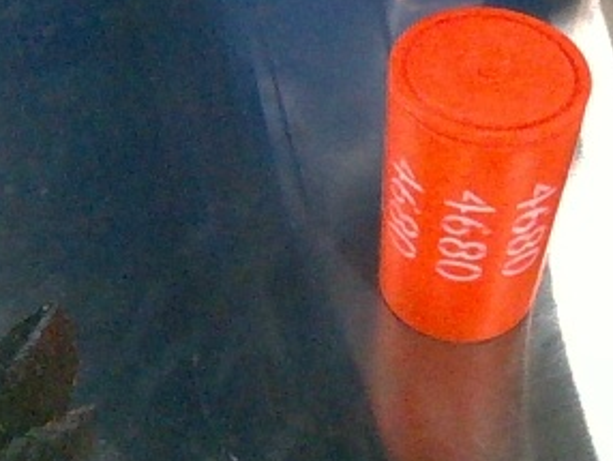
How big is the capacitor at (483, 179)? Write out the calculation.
Physical size ≈ 9.4 cm
Edges: (477, 340), (491, 6)
Size in the image = √((491 − 477)² + (340 − 6)²) = 334 px
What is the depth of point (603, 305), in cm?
26.1
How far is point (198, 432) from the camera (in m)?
0.226
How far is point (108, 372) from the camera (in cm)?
23.8
